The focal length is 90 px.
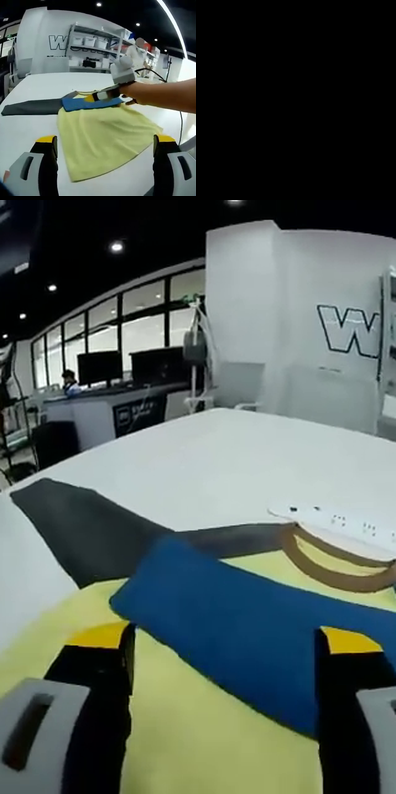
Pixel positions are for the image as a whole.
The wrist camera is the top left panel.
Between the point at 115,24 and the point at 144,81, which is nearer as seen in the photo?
the point at 144,81

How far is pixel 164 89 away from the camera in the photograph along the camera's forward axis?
5.97 inches

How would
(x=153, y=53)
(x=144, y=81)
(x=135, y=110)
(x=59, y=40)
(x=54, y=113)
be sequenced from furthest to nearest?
(x=153, y=53)
(x=59, y=40)
(x=144, y=81)
(x=135, y=110)
(x=54, y=113)

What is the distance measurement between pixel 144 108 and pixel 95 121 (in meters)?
0.300

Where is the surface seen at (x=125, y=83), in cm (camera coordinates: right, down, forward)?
(7.4, -3.8, 22.5)

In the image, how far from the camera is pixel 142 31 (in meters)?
2.796

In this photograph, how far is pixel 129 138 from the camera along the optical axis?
23.6 cm

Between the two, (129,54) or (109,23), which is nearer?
(129,54)

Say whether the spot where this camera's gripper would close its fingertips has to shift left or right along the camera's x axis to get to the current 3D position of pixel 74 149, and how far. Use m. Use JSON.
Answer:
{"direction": "left", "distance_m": 0.071}

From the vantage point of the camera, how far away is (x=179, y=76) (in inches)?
132.76

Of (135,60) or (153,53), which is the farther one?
(153,53)

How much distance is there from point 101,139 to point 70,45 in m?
2.074

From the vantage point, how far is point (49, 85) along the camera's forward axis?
557 mm

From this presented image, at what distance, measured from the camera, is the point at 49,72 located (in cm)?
113.7

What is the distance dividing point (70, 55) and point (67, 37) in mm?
609

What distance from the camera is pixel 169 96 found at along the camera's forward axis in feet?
0.462

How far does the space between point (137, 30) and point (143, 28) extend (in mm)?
338

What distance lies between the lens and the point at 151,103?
0.592ft

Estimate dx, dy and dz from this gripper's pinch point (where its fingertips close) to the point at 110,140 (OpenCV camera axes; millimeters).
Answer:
(25, 71, 102)

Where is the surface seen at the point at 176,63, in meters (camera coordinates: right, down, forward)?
(4.797, -2.222, 3.404)

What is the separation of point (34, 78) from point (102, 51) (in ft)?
8.625

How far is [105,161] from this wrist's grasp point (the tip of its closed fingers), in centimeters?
10.7

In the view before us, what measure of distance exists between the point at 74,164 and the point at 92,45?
7.580 feet

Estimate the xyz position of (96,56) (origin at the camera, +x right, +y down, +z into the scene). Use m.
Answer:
(-0.087, -1.416, 2.741)

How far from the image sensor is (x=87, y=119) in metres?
0.296

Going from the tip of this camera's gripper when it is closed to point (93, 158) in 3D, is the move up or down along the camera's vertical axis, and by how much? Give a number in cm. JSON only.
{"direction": "down", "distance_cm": 9.3}

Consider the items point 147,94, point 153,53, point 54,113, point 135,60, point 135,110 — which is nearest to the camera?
point 147,94
